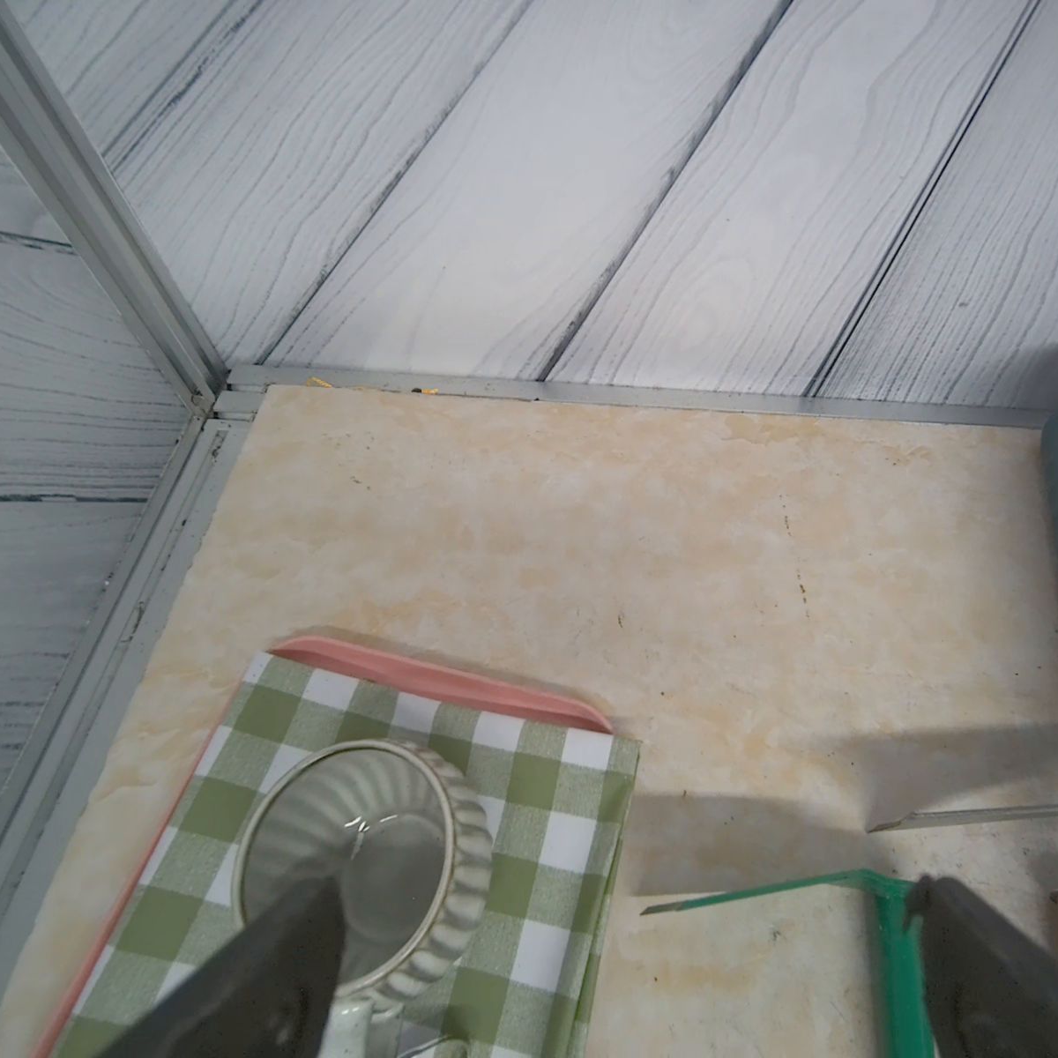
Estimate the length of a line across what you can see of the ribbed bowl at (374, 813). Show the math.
Physical span ≈ 10.1 cm
Opposite edges: (274, 788), (471, 937)
Span in the image = sqrt((471 - 274)^2 + (937 - 788)^2) = 247 px
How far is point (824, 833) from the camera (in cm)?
31.7
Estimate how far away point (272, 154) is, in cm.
38.0
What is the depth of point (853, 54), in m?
0.341
